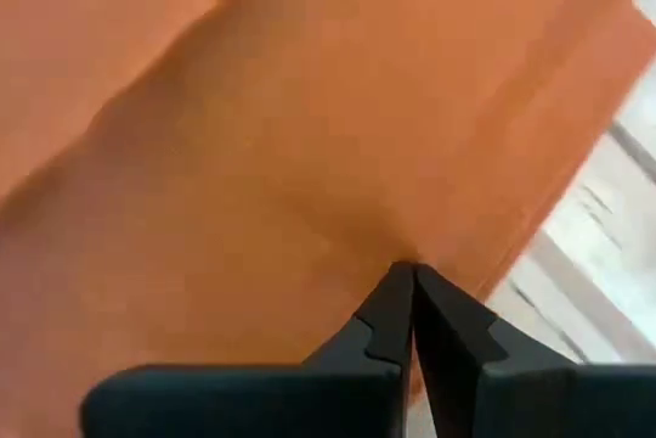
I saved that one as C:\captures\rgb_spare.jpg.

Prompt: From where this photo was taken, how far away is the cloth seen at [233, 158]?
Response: roughly 11.3 centimeters

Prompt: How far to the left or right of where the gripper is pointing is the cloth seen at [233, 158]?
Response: left by 5.2 centimeters

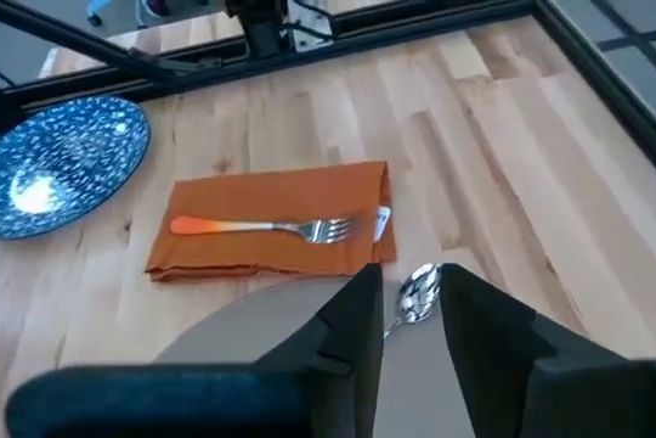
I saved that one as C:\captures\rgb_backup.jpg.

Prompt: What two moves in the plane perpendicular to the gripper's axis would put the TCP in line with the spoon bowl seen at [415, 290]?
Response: right by 2.3 centimeters, down by 12.3 centimeters

